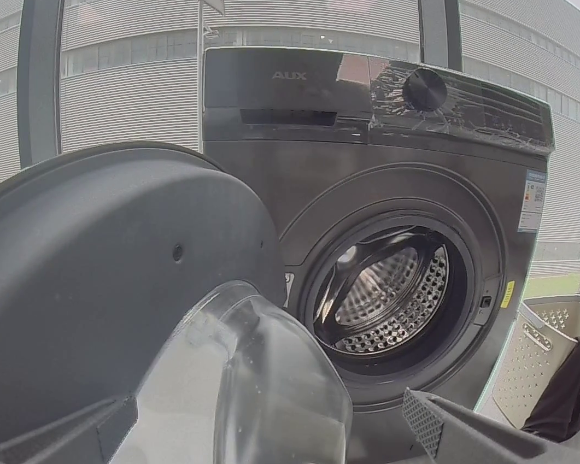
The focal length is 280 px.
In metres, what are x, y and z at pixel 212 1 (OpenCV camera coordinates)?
(-0.253, -0.820, 0.823)

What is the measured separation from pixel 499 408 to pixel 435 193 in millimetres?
822

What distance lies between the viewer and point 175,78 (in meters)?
0.886

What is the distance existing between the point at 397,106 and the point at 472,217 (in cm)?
21.3

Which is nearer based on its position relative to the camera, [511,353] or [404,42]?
[511,353]

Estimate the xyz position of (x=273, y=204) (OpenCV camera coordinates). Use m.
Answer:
(-0.021, -0.036, 0.369)

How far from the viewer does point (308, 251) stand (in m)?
0.397

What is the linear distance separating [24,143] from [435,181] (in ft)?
3.923

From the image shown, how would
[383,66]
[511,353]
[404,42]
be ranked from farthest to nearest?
[404,42]
[511,353]
[383,66]

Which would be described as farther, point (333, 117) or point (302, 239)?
point (302, 239)

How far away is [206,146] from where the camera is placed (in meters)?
0.342

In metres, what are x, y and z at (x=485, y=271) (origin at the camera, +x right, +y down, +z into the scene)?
(0.346, 0.065, 0.447)

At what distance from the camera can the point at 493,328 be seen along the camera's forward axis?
47.6cm

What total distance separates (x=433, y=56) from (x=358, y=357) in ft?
3.432

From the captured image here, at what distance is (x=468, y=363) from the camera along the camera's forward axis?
1.608 feet

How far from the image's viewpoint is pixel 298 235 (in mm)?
388

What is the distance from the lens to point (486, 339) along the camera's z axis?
48.0cm

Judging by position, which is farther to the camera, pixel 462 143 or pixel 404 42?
pixel 404 42

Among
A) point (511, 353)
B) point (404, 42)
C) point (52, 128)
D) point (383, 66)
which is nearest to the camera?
point (383, 66)

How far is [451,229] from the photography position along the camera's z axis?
41.5cm

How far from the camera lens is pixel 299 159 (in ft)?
1.175

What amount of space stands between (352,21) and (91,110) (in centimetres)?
101.1

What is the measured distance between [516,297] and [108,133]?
4.217 feet
